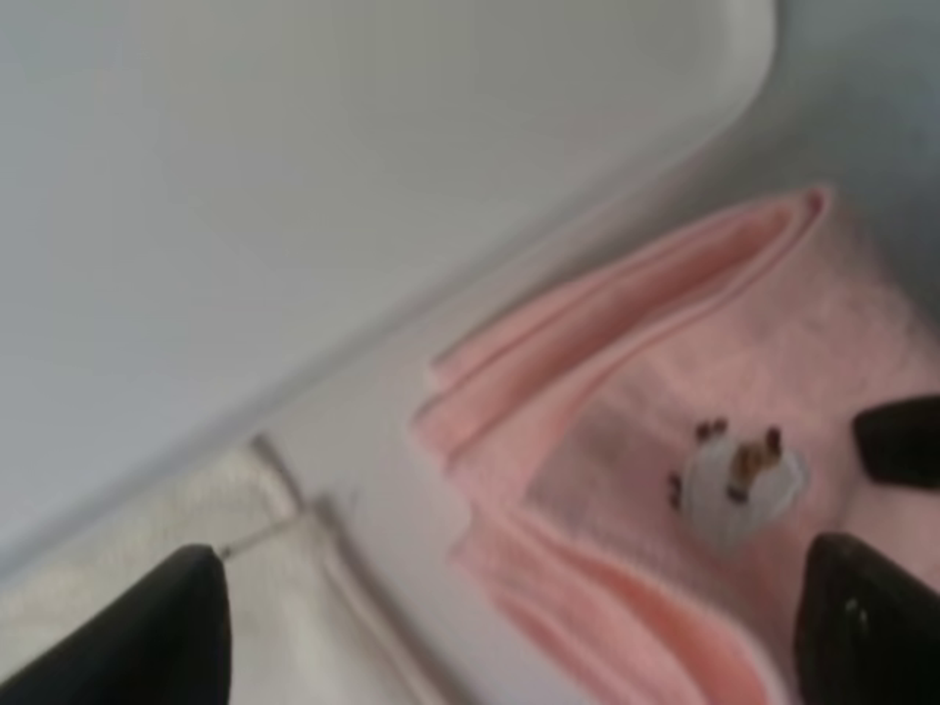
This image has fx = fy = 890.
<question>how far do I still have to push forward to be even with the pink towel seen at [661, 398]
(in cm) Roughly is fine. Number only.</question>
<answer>12</answer>
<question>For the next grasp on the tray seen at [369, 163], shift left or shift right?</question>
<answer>left</answer>
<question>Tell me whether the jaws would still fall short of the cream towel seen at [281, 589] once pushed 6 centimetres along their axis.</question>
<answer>Yes.</answer>
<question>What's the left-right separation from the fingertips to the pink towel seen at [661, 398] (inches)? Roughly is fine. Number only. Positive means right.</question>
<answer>2</answer>
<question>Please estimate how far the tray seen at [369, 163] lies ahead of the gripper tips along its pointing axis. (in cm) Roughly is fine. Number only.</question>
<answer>12</answer>
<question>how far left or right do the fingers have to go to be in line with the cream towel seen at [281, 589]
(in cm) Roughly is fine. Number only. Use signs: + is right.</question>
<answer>-5</answer>
